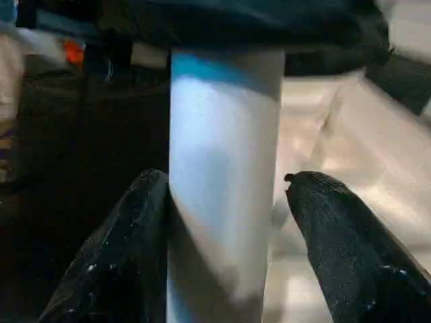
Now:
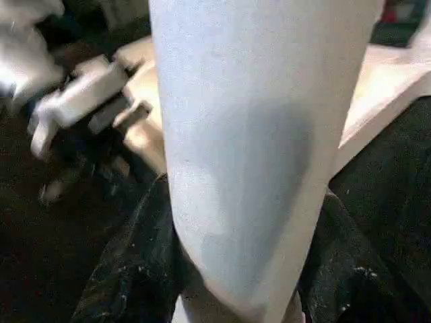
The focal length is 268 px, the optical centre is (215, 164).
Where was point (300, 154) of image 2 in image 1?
moved
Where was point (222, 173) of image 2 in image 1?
moved
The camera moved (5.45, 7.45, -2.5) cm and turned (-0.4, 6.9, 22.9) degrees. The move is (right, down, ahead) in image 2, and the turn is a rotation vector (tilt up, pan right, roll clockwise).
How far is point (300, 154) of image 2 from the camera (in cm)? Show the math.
Match in image 1: it moved, so can't triangulate
Depth ≈ 5.6 cm
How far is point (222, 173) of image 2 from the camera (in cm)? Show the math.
Match in image 1: it moved, so can't triangulate
Depth ≈ 5.7 cm
